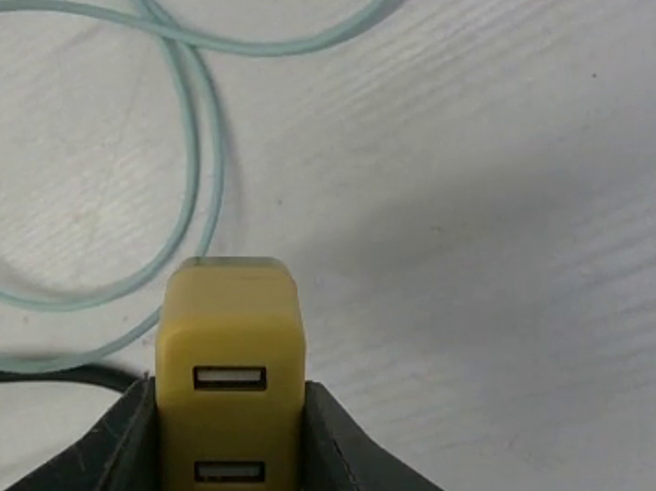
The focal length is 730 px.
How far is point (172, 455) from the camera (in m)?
0.101
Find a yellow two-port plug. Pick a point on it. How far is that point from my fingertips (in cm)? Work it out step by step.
Where the fingertips would meet: pixel (231, 400), depth ≈ 14.9 cm
Yellow two-port plug: pixel (230, 373), depth ≈ 12.6 cm
Forward = object depth − fingertip depth = 12.6 − 14.9 = -2.3 cm
Right of the fingertips ≈ 0.0 cm
Down from the fingertips ≈ -0.7 cm
Distance = √(forward² + right² + down²) = √((-2.3)² + 0.0² + (-0.7)²) = 2.4 cm
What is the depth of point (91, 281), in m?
0.241
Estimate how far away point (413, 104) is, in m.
0.189
